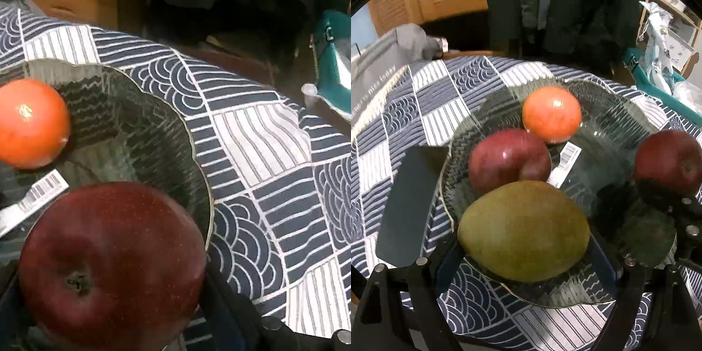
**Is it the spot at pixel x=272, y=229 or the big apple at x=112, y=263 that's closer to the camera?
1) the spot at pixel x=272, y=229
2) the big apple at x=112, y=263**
2) the big apple at x=112, y=263

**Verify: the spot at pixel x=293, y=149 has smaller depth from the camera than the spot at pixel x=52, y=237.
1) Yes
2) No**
2) No

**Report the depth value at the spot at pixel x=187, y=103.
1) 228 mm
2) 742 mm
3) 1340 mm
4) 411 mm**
1) 228 mm

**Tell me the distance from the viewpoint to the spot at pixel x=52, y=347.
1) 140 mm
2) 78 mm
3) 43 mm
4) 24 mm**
1) 140 mm

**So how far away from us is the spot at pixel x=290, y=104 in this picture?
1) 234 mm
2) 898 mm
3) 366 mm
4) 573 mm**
1) 234 mm

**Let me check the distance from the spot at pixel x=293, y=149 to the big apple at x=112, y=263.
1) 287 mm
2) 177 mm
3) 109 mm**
2) 177 mm

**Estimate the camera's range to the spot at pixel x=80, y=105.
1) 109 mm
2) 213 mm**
2) 213 mm

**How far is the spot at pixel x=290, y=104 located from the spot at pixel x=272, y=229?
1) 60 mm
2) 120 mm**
2) 120 mm

